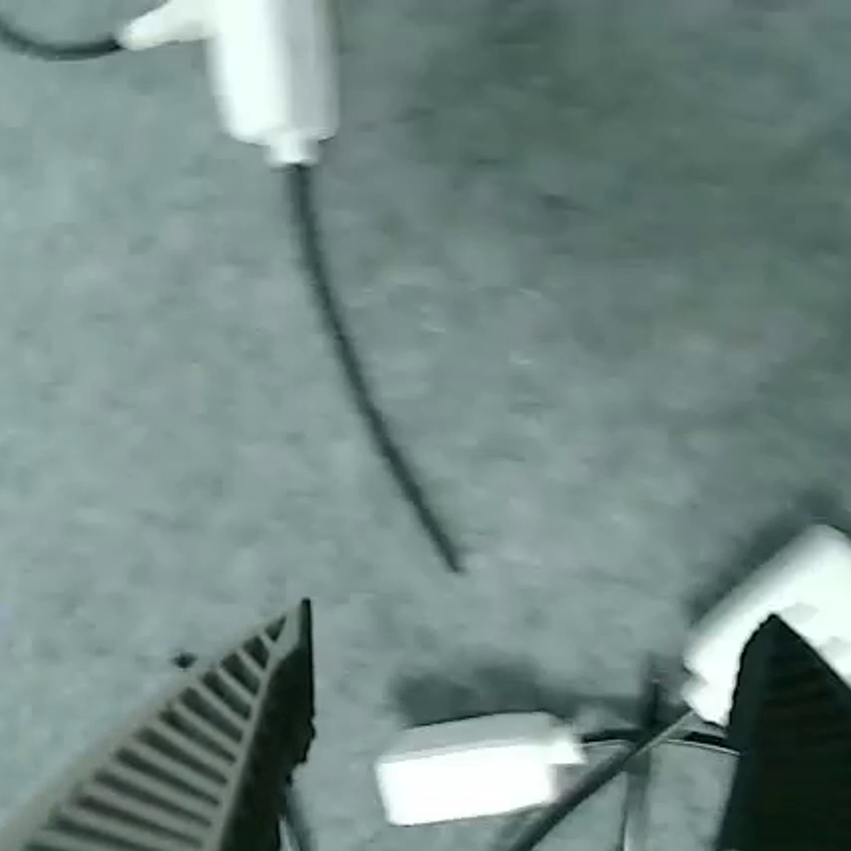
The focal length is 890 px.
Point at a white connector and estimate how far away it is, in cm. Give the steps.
Pixel: (482, 766)
Edge pixels: (378, 784), (582, 750)
Size in the image = √((582 − 378)² + (784 − 750)²) = 207 px
Physical size ≈ 6.1 cm
Depth = focal length × physical size / size in the image = 890 × 6.1 / 207 = 26.2 cm
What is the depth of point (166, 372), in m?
0.308
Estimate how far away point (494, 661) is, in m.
0.282
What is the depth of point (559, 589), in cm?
27.1
